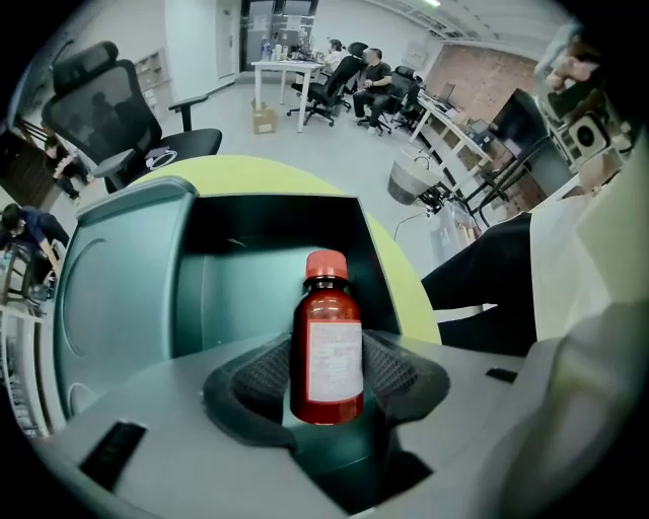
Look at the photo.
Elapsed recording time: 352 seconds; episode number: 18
**Question:** At what distance from the camera does pixel <329, 121> appear, in inches?
**Answer:** 69.0

**Question:** How far is the small red-brown bottle at pixel <328, 350> from pixel <322, 313>, in inches?
**Answer:** 1.0

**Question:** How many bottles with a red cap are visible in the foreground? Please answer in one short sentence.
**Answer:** There is one bottle with a red cap in the foreground.

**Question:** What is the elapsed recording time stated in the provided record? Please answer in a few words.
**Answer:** 352 seconds

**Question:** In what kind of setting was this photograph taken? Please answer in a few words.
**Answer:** An indoor office or workspace

**Question:** what depth is the small red-brown bottle at pixel <328, 350> at
Use inches.
**Answer:** 3.7

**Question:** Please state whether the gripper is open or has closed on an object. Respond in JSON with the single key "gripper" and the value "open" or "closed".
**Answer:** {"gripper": "closed"}

**Question:** Where along the depth axis is pixel <388, 213>, counting from the camera, in inches?
**Answer:** 48.4

